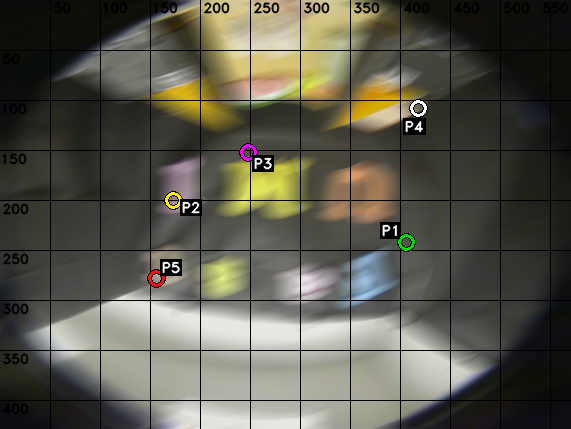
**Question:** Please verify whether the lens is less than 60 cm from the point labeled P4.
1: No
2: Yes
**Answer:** 1

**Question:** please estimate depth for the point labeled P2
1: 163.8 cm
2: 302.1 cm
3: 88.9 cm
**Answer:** 3

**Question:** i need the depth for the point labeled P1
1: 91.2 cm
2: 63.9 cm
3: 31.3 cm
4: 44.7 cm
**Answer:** 1

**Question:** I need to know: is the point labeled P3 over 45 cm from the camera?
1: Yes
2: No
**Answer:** 1

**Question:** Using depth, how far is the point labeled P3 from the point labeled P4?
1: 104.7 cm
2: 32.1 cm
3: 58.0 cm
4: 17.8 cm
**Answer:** 1

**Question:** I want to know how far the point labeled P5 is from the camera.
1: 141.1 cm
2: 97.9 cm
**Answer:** 2

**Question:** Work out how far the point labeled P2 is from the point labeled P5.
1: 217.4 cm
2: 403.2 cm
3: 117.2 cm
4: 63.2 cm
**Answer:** 4

